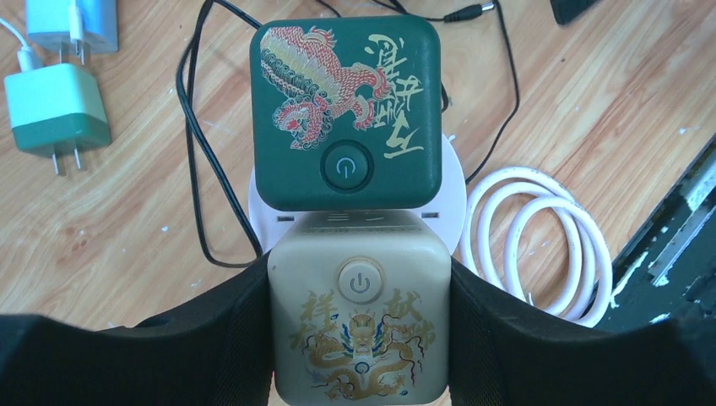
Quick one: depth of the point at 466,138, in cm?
approx. 24.3 cm
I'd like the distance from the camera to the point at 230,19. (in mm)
approx. 240 mm
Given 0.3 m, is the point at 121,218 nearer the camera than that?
yes
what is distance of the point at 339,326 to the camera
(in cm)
approx. 10.5 cm
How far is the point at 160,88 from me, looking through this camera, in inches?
approx. 9.2 in
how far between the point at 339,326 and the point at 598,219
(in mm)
approx. 219 mm
